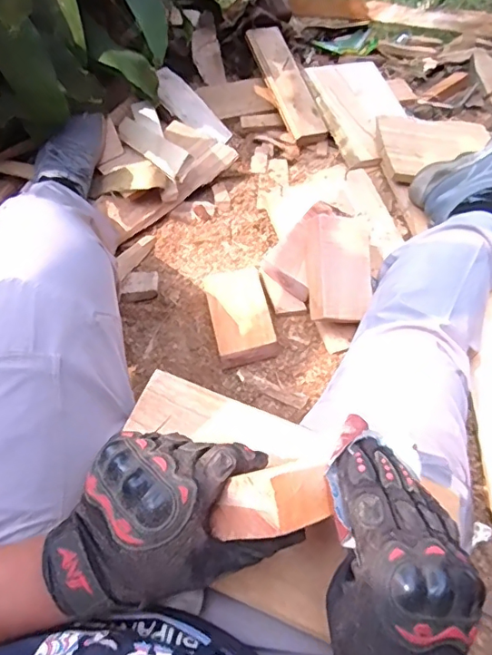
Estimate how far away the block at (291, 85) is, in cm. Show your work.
Edge pixels: (260, 28), (312, 142)
True span ≈ 28.5 cm
Span in pixels = √((312 − 260)² + (142 − 28)²) = 125 px
Focal length ≈ 510 px
Depth = focal length × true span / span in pixels = 510 × 28.5 / 125 = 116.3 cm
